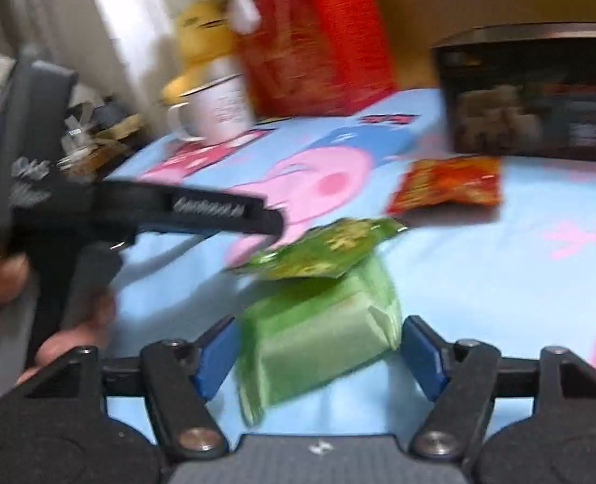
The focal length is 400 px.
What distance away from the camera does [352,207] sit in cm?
27.3

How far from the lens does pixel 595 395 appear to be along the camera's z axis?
0.204ft

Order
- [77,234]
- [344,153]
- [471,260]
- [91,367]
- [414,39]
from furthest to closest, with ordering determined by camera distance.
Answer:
[414,39] > [344,153] > [471,260] > [77,234] > [91,367]

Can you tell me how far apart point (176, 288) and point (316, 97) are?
33.7cm

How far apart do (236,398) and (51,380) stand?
102 millimetres

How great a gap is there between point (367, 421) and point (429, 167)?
0.606 feet

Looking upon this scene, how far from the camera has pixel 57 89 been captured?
168mm

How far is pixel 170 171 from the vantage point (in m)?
0.53

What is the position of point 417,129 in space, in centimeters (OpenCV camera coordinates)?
(11.3, -10.7, 35.8)

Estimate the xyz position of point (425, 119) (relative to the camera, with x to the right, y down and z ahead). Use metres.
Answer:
(0.127, -0.121, 0.372)

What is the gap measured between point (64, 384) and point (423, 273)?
0.17 meters

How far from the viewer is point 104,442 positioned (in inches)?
2.11

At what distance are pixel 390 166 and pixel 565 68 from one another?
155 mm

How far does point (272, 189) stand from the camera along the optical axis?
1.138 ft

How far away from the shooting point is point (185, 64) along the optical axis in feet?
1.96

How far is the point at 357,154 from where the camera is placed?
35.0 centimetres

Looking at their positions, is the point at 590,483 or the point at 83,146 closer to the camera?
the point at 590,483

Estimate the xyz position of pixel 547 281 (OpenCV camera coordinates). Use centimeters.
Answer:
(11.1, 1.9, 15.4)

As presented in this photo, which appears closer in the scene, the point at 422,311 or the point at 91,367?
the point at 91,367

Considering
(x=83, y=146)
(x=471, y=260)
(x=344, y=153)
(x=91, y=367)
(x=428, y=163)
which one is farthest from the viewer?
(x=83, y=146)

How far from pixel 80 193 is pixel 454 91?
247 millimetres

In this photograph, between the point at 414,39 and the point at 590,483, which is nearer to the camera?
the point at 590,483

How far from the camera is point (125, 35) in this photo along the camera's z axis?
2.467 ft
